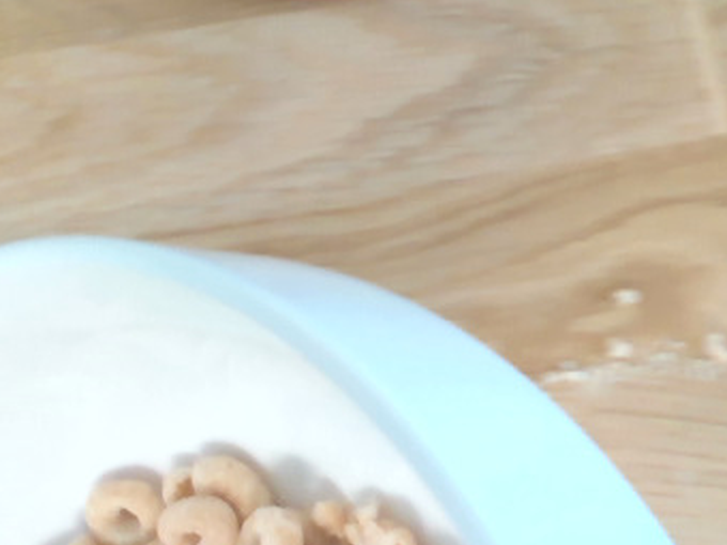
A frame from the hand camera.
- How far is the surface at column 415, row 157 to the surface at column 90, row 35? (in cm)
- 8.7 cm
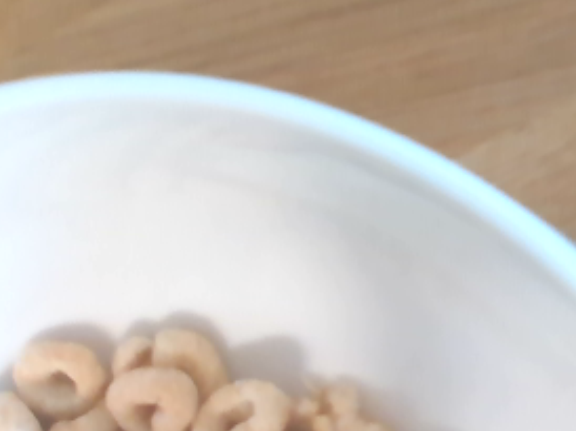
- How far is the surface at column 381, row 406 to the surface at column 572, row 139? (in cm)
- 4.8 cm
